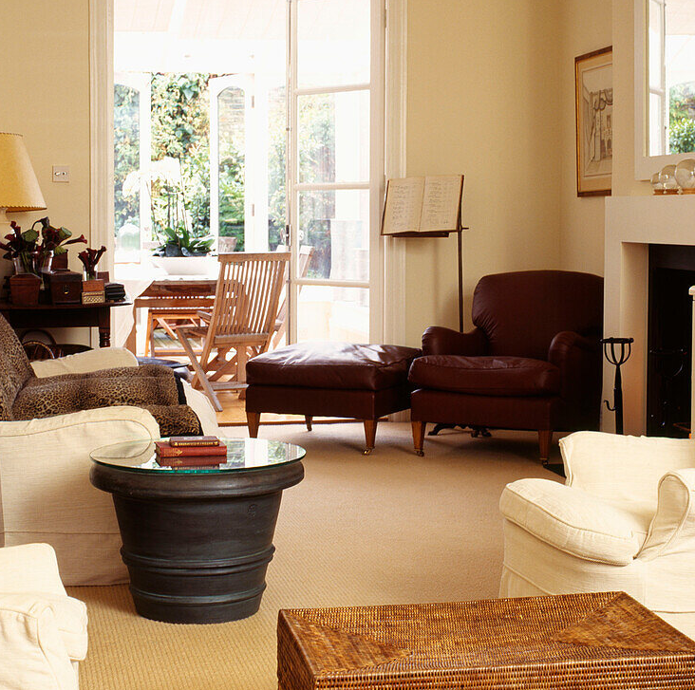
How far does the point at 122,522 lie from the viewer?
3415mm

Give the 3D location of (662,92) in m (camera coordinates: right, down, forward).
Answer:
(1.44, -1.15, 5.18)

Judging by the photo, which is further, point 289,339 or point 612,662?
point 289,339

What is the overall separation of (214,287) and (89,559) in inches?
183

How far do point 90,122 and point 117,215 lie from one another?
5407 millimetres

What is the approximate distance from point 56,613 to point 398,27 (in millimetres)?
4874

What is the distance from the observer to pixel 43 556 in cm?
278

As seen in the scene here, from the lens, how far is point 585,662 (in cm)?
224

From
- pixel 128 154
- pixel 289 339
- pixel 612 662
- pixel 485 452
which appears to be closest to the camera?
pixel 612 662

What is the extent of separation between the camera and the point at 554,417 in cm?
551

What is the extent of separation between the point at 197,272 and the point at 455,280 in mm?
3468

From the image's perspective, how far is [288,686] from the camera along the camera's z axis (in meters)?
2.39

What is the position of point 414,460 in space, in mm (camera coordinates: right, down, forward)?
(335, 579, 5745)

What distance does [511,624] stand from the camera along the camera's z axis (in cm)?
244

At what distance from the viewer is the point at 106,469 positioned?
331cm

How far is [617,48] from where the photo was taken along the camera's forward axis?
18.5 ft

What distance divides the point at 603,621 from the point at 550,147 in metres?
4.81

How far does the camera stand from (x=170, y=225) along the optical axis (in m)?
11.5

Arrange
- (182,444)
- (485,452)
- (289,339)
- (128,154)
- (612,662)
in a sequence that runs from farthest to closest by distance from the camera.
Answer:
(128,154), (289,339), (485,452), (182,444), (612,662)

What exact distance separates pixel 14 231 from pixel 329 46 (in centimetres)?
220

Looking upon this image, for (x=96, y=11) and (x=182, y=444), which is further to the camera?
(x=96, y=11)

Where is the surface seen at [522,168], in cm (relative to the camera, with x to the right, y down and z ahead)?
(106, -107, 686)

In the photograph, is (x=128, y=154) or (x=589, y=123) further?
(x=128, y=154)
